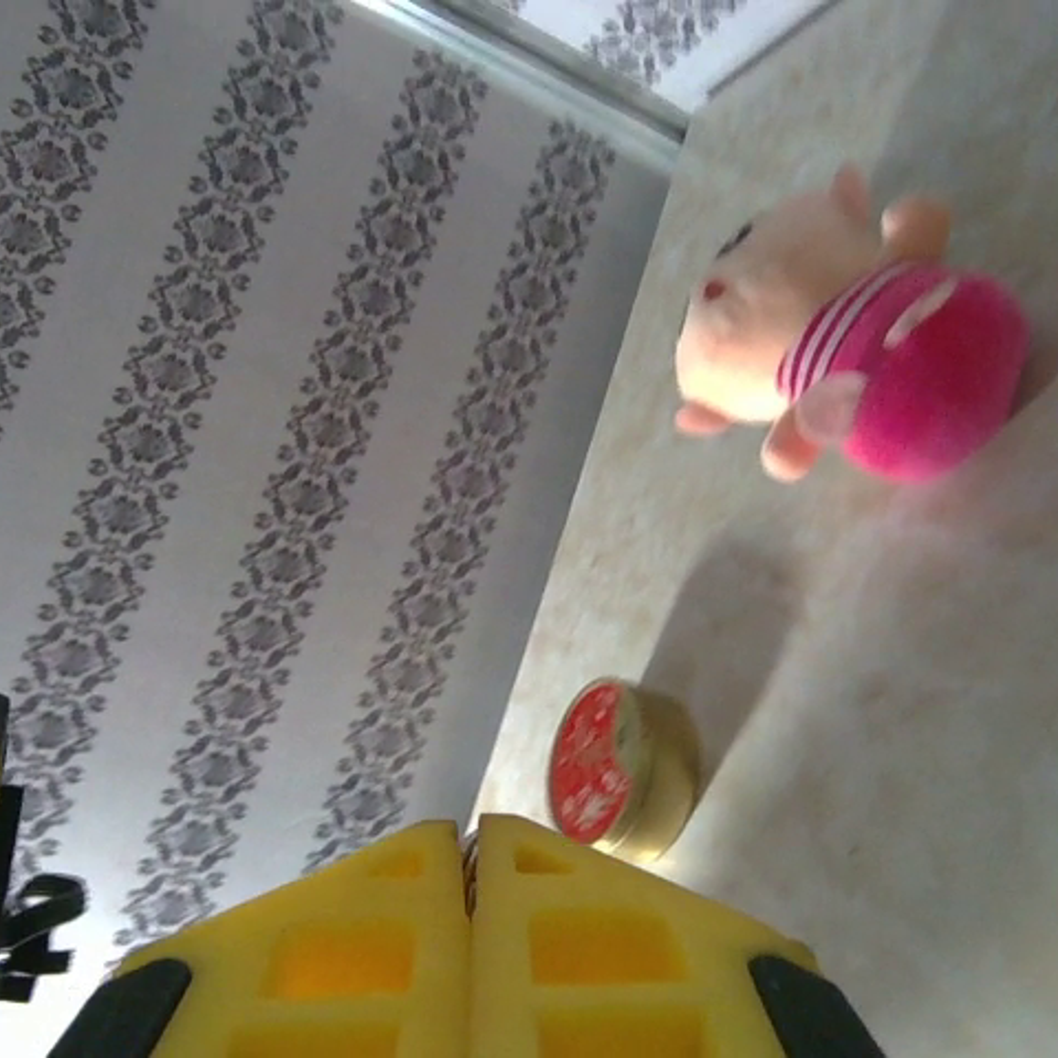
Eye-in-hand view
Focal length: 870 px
For a grab at the centre of this view, which way would the grab be too far relative to the plush toy, right or left? left
Which side of the frame should the arm head for if it wants to touch the plush toy: right or left? right
